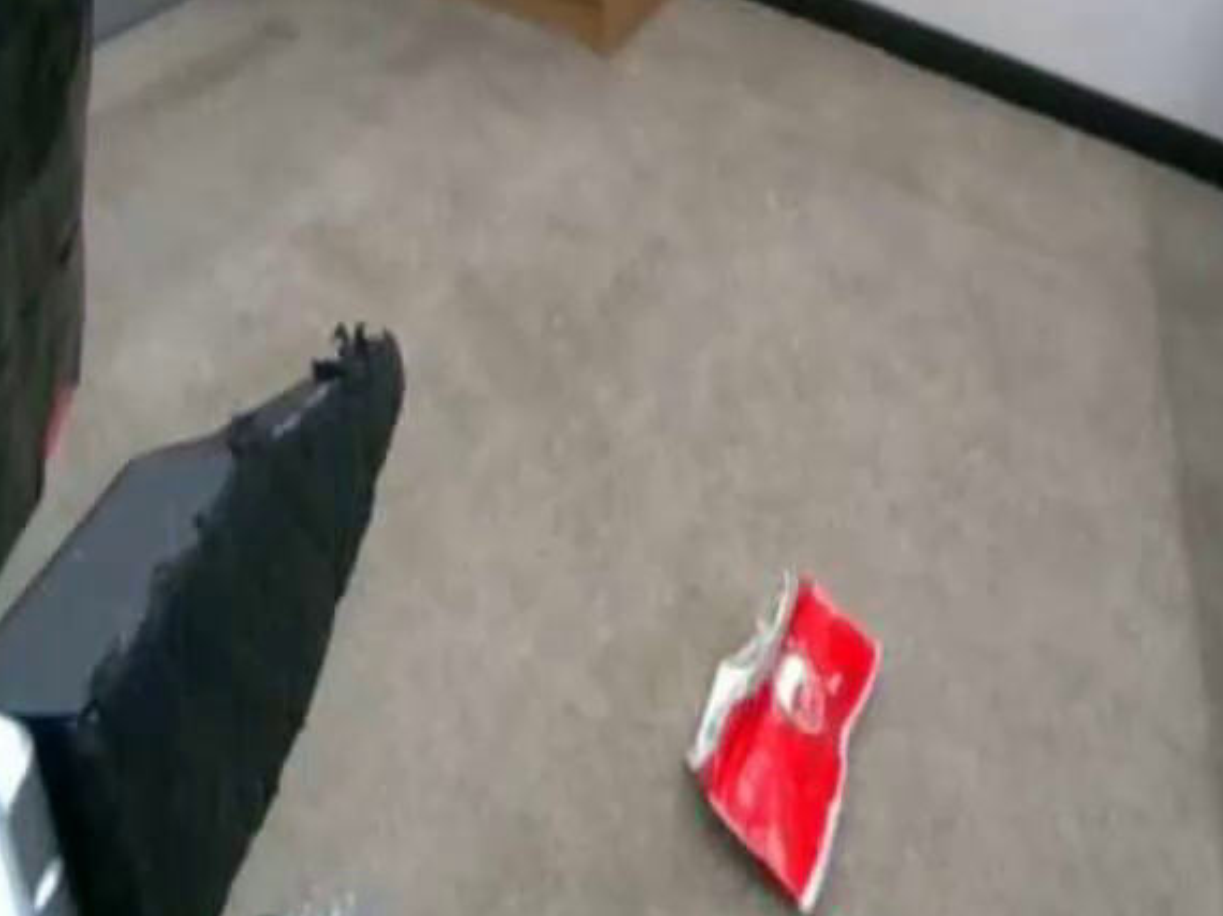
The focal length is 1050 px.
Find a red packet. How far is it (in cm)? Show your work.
Pixel: (782, 728)
Endpoints: (701, 718), (847, 755)
Apparent size = √((847 - 701)² + (755 - 718)²) = 151 px
True size ≈ 8.8 cm
Depth = focal length × true size / apparent size = 1050 × 8.8 / 151 = 61.2 cm
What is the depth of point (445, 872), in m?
0.524
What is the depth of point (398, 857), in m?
0.526
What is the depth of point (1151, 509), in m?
0.891
